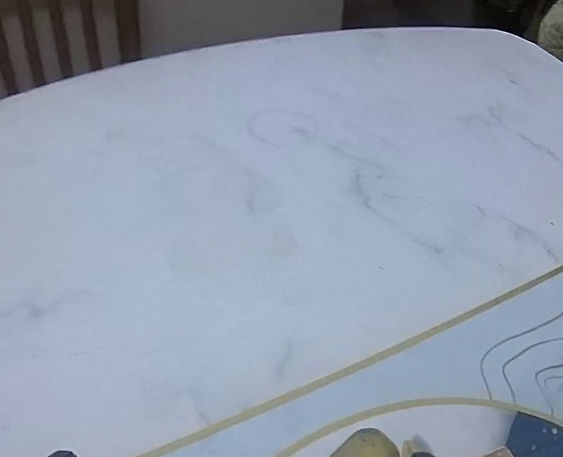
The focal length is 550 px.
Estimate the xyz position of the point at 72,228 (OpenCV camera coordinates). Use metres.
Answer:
(-0.110, -0.003, 0.275)

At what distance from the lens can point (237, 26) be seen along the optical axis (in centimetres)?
115.6

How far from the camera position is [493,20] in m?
1.401

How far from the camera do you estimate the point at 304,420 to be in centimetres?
20.8

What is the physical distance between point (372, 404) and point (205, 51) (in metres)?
0.314

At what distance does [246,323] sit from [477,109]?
0.265 metres

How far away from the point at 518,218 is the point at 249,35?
99.8 centimetres

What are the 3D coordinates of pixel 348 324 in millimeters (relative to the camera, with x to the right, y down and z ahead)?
(31, 43, 243)

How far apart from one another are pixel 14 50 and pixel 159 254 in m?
0.795

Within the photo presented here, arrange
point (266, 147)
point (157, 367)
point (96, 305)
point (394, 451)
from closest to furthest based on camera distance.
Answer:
point (394, 451), point (157, 367), point (96, 305), point (266, 147)

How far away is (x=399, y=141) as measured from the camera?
13.71 inches

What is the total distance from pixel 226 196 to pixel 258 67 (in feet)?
0.497

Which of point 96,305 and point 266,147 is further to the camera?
point 266,147

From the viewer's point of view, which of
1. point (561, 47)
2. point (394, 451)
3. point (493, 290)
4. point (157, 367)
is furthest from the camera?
point (561, 47)

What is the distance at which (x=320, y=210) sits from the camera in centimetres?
29.5

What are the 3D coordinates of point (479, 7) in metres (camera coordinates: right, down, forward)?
(0.582, -0.675, 1.453)

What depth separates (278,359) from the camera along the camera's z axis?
228mm

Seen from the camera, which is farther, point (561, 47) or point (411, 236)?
point (561, 47)

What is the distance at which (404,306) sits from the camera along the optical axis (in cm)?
25.3

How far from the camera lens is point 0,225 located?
0.900 ft

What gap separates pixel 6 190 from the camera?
296mm

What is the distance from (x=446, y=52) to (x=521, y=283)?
0.883ft

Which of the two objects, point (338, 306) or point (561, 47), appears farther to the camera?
point (561, 47)
